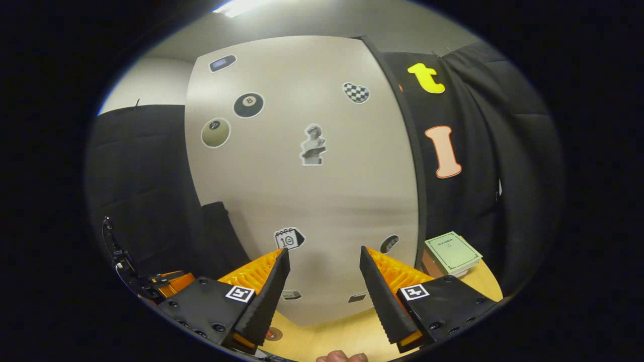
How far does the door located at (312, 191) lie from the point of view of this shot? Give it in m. 0.230 meters
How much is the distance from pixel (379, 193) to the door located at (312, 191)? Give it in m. 0.112 meters
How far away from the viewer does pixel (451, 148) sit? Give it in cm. 65.0 centimeters
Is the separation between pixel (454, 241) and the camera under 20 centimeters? no
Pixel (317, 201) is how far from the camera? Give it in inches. 9.2 inches
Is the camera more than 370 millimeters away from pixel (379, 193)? no
